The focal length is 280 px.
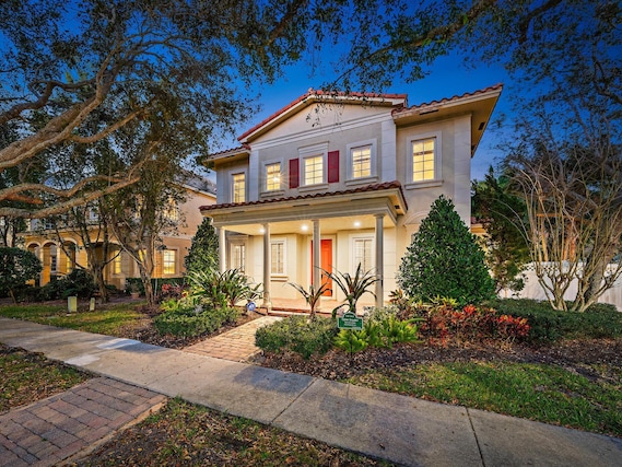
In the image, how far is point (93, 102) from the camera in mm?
5978

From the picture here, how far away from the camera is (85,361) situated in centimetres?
490

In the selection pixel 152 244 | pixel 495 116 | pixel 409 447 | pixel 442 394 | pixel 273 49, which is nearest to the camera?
pixel 409 447

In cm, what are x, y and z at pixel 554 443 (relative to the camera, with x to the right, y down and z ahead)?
(242, 209, 291)

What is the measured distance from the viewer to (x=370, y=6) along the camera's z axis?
16.3 feet

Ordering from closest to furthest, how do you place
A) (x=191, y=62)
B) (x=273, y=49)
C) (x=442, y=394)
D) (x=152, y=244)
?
1. (x=442, y=394)
2. (x=273, y=49)
3. (x=191, y=62)
4. (x=152, y=244)

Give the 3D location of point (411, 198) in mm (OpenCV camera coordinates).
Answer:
(3327, -1170, 9530)

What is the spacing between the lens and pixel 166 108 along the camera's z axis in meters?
7.71

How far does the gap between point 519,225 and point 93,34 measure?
13.2 meters

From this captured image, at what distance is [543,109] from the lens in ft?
25.7

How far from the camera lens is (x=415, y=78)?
5491 mm

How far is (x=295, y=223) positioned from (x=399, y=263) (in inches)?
146

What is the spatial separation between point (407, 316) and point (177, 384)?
479 cm

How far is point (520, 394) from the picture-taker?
154 inches

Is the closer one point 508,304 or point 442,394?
point 442,394

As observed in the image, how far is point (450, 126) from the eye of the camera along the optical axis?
30.0ft

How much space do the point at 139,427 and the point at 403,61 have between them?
22.4 ft

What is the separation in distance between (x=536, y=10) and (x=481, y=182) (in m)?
10.6

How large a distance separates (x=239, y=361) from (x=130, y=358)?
6.90ft

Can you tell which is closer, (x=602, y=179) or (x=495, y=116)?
(x=602, y=179)

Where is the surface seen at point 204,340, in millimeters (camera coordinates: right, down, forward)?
(-2432, 2439, 6294)

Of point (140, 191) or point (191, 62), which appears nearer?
point (191, 62)

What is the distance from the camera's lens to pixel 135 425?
10.1 feet
